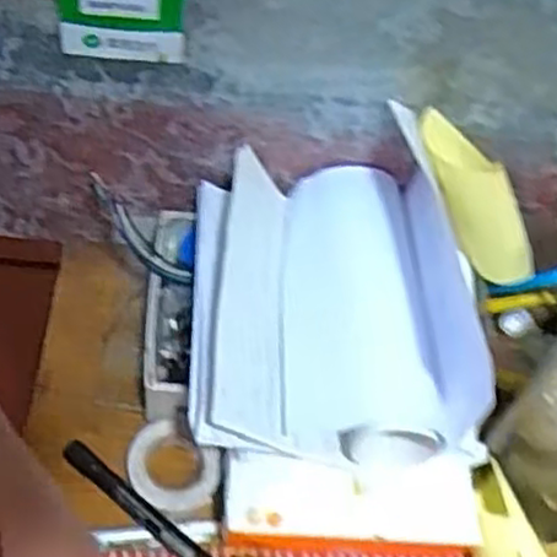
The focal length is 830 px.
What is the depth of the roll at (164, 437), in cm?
58.7
